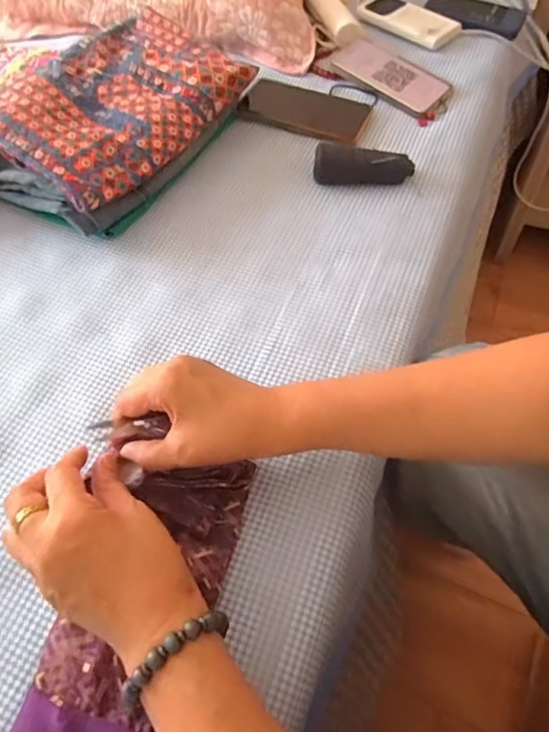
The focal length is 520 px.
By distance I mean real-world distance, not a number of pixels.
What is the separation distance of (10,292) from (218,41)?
499 millimetres

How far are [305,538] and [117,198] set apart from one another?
0.378 m

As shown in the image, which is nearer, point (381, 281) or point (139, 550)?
point (139, 550)

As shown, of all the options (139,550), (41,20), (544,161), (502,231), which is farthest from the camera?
(502,231)

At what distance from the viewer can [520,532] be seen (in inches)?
17.72

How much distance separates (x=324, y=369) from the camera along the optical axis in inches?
18.84

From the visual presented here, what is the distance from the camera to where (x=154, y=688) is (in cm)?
28.6

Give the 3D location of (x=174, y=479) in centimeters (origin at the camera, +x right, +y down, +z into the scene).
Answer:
(-7.1, 7.9, 37.4)

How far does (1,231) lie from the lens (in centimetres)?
55.7

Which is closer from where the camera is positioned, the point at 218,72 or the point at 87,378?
the point at 87,378

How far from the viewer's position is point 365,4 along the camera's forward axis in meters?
0.758

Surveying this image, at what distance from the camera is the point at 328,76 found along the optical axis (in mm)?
697

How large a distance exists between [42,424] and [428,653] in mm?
652

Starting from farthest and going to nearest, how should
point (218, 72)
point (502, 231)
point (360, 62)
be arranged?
point (502, 231)
point (360, 62)
point (218, 72)

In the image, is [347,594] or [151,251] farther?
[151,251]

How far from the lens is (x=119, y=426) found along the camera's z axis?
359 millimetres

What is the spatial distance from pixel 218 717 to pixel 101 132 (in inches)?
20.79

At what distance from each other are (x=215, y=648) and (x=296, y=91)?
2.141 ft

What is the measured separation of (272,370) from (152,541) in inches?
7.94

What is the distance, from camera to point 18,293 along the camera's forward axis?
51.3 centimetres

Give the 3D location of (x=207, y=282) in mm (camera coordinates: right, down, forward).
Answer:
(-69, -87, 525)

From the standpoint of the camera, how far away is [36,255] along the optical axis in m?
0.538

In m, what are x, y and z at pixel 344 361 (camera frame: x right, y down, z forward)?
(0.063, -0.006, 0.483)
